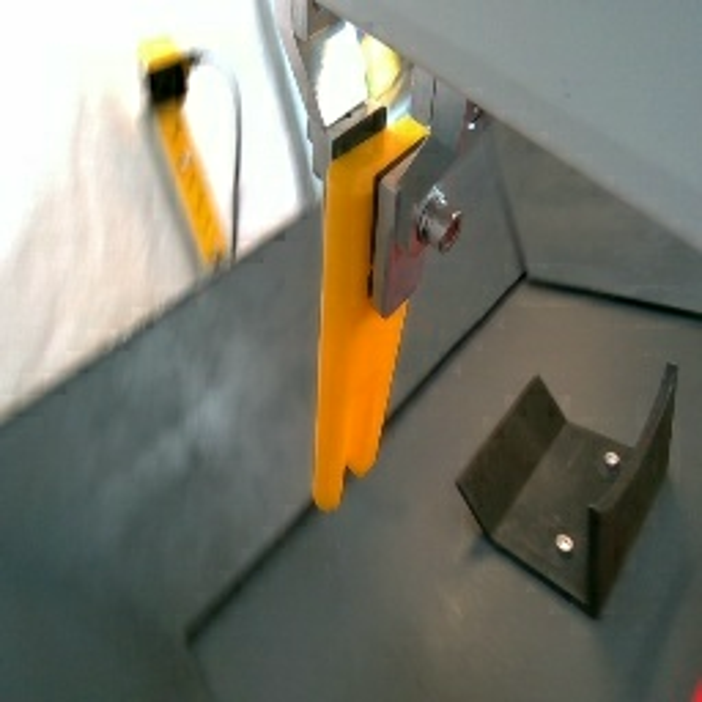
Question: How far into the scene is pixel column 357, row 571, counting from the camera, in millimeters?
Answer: About 349mm.

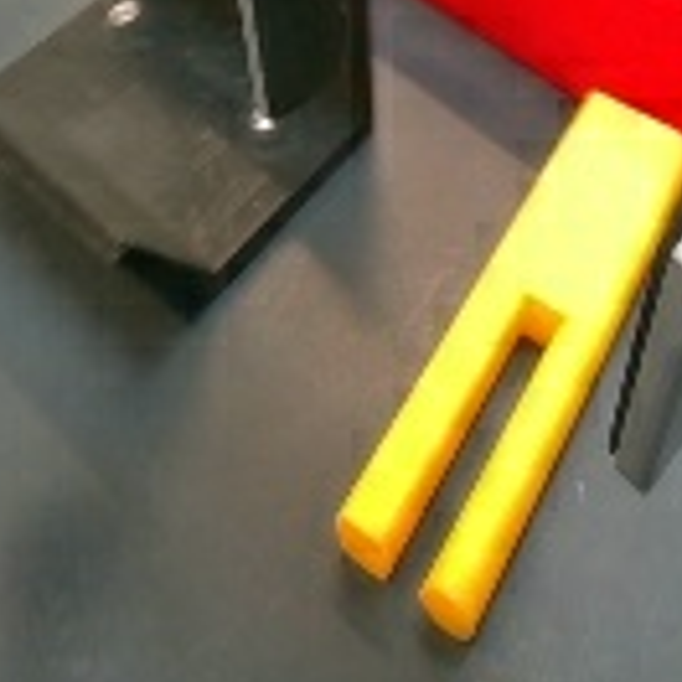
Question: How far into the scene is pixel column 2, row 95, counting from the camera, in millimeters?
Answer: About 288mm.

